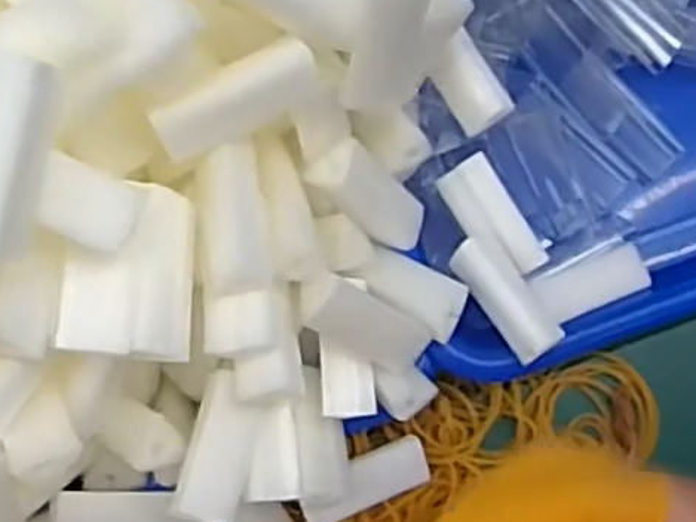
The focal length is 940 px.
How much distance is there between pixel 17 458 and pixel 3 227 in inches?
2.79

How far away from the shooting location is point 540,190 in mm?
353

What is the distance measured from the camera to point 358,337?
30.8 centimetres

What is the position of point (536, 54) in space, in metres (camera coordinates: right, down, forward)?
(0.070, -0.075, 0.347)

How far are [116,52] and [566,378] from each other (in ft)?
0.678

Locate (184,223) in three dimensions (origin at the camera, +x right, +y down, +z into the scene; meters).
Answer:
(-0.044, -0.010, 0.267)

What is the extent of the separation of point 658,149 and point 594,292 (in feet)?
0.213

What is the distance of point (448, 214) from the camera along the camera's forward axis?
0.337 m

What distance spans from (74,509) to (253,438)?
58mm

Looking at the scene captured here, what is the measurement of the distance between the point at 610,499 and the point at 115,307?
13.5 cm

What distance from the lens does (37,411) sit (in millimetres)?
260

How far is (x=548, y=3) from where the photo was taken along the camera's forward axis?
344 mm

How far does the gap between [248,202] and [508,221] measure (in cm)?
10.2

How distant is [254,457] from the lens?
29.6 cm

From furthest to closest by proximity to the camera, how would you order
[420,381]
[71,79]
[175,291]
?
[420,381] → [175,291] → [71,79]

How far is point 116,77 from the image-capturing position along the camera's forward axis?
0.231m

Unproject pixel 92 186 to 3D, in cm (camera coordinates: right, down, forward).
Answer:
(-5.9, -1.7, 23.3)

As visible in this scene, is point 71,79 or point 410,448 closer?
point 71,79

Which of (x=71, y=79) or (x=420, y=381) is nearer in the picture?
(x=71, y=79)

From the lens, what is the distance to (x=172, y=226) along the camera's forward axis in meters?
0.263

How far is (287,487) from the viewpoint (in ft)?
0.968

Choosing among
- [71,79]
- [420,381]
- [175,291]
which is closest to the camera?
[71,79]
